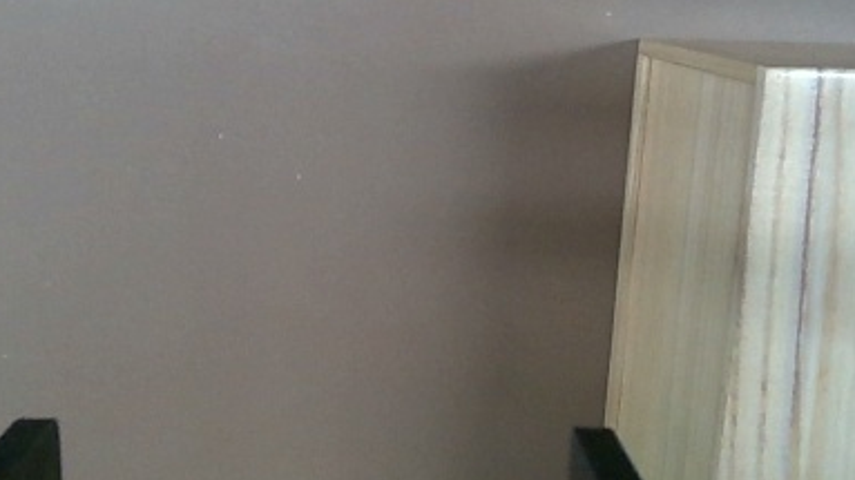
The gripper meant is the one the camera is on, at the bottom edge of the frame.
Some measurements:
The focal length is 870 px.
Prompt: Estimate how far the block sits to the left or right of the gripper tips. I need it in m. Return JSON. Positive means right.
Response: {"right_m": 0.263}

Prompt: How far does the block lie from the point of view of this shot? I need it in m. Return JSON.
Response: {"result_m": 0.461}

